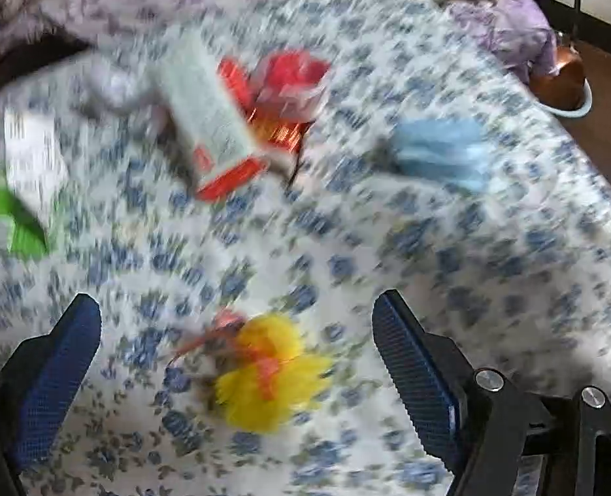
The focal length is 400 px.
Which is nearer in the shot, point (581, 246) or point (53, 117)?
point (581, 246)

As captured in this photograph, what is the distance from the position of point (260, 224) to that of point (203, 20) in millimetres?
262

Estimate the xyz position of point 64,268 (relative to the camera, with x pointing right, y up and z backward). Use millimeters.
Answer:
(-155, -17, -228)

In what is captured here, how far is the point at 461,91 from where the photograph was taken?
0.298 meters

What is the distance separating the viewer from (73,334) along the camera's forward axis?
8.6 cm

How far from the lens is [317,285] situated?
0.737 ft

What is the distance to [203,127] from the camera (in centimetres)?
23.2

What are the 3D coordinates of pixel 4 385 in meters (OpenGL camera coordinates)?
(-0.059, -0.031, -0.062)

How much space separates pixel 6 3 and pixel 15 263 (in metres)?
1.045

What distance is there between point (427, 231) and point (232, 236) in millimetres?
119

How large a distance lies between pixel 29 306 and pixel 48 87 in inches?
9.26

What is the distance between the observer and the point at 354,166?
263 mm

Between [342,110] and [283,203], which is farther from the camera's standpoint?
[342,110]

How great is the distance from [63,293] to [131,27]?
71.7cm

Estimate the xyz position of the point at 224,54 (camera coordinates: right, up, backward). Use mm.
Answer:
(-70, 175, -330)

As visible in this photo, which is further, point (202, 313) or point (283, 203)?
point (283, 203)

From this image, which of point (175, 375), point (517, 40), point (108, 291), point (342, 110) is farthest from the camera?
point (517, 40)

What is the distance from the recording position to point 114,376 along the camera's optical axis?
0.197 metres

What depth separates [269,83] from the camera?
0.265 m

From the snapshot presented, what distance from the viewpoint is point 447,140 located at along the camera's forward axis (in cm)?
22.7

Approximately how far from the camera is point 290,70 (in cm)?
27.3

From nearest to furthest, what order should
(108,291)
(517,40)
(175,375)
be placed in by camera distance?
(175,375) < (108,291) < (517,40)

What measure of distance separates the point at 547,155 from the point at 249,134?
0.226m
